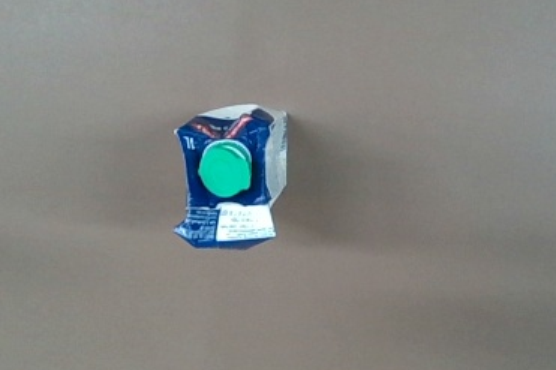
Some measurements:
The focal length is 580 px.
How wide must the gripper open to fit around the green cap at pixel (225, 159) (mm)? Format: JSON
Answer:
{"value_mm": 32}
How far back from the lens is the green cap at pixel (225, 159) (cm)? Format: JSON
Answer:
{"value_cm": 34.6}
